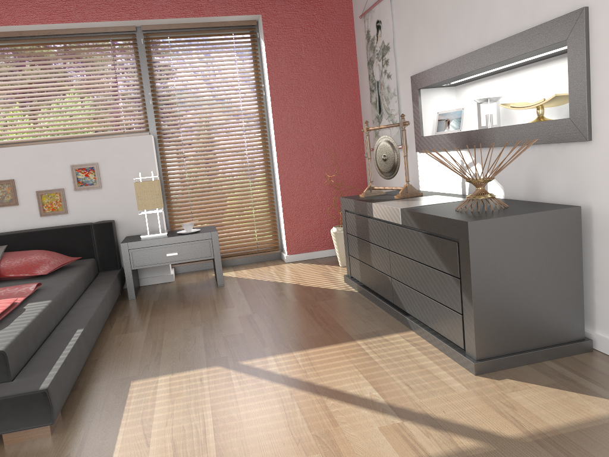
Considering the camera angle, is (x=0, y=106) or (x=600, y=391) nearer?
(x=600, y=391)

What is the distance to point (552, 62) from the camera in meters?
2.61

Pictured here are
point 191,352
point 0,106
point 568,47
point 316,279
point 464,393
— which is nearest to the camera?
point 464,393

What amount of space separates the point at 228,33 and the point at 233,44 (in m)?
0.10

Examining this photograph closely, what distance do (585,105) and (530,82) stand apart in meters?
0.77

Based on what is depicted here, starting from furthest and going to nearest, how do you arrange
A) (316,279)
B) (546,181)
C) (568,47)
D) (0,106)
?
(0,106) → (316,279) → (546,181) → (568,47)

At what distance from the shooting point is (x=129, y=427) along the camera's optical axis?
6.34 ft

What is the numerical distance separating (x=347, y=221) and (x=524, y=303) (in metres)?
1.60

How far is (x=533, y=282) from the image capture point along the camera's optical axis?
2.10 meters

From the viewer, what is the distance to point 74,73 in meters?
4.28

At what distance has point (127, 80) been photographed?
436cm

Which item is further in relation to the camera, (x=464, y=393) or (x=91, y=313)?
(x=91, y=313)

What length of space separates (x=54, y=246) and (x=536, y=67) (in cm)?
344

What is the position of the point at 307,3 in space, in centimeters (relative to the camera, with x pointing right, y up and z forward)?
(2, 190, 444)

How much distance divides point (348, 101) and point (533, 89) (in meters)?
2.06

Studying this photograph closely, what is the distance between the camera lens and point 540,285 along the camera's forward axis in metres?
2.11

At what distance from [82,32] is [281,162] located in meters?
1.89

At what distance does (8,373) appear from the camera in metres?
1.99

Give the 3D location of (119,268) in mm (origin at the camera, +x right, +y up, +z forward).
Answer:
(-1432, -306, 4077)

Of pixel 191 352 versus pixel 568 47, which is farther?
pixel 191 352

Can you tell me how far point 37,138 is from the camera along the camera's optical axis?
14.0 ft

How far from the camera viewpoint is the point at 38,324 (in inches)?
95.1

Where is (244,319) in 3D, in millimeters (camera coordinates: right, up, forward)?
(-355, -537, 3100)
